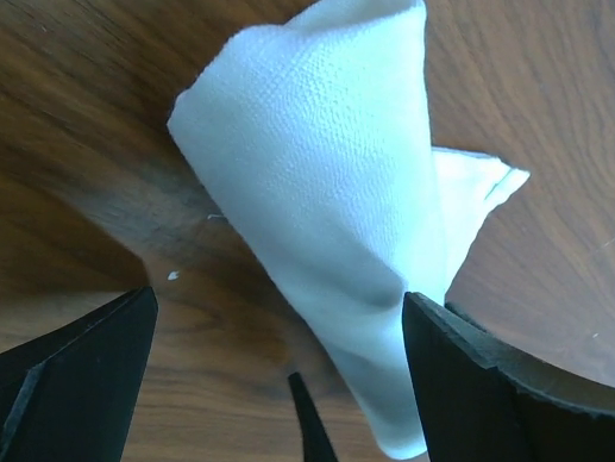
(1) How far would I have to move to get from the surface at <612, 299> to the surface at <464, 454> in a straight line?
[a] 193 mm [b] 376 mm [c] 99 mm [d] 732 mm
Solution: [b]
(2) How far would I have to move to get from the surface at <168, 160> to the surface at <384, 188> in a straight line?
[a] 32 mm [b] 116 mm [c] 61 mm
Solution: [c]
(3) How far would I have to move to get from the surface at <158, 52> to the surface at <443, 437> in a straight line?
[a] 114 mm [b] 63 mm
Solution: [a]
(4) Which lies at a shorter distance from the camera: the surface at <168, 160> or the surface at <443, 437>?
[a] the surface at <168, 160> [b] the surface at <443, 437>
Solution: [b]
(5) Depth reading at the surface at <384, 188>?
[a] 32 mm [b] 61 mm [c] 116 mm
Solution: [c]
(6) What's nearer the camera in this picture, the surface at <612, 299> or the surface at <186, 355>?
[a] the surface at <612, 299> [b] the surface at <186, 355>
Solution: [b]
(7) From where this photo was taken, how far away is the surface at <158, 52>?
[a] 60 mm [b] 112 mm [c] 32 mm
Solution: [b]
